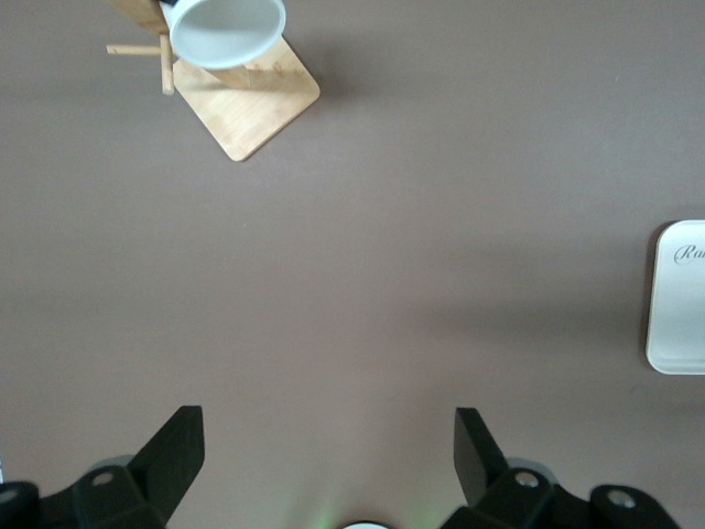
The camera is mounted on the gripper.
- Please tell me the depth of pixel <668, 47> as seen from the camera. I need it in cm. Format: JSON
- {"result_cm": 54.9}
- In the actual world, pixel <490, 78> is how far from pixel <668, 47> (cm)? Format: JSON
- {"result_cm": 22.5}
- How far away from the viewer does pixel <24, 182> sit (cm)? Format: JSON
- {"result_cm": 65.3}
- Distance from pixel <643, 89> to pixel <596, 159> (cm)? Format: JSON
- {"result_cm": 10.3}
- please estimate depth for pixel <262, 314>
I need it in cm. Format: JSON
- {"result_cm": 65.8}
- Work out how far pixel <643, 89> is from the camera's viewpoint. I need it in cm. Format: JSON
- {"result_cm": 56.0}
